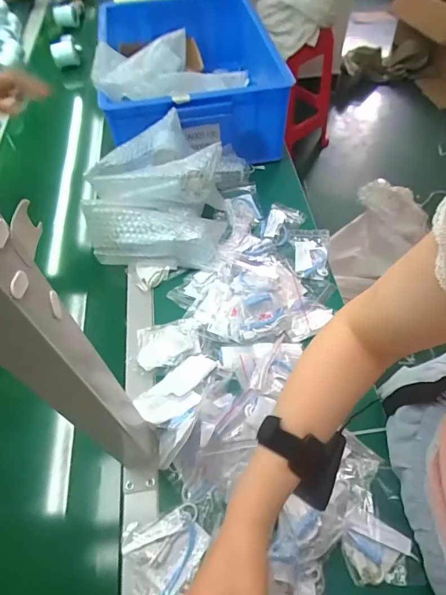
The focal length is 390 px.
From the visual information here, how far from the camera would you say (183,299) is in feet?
2.018

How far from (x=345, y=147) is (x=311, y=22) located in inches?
30.95

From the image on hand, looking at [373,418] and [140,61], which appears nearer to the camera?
[373,418]

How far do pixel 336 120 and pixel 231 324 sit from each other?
1845mm

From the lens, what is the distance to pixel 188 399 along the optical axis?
50.2 cm

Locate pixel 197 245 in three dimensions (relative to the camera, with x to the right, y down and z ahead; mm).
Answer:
(-39, -80, 597)

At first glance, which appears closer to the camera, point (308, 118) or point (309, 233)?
point (309, 233)

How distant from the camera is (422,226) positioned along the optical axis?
51.88 inches

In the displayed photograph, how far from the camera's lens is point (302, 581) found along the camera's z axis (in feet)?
1.287

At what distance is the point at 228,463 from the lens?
0.460 meters

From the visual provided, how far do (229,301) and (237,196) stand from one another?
0.851ft

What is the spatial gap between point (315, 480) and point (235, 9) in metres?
0.909

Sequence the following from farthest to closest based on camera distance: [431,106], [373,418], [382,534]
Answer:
[431,106]
[373,418]
[382,534]

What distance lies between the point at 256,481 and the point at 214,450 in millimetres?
106

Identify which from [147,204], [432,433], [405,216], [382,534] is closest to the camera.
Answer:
[432,433]

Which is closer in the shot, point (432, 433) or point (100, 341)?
point (432, 433)

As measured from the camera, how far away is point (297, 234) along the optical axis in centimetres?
68.1

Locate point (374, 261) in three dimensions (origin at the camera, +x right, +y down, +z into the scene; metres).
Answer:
(0.511, -0.123, 1.308)

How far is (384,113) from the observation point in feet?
7.477

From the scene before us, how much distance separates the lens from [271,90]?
67.1 centimetres

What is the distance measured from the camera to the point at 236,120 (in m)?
0.705

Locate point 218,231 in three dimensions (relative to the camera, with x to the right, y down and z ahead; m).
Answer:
(-0.008, -0.109, 0.641)

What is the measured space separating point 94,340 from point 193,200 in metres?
0.457
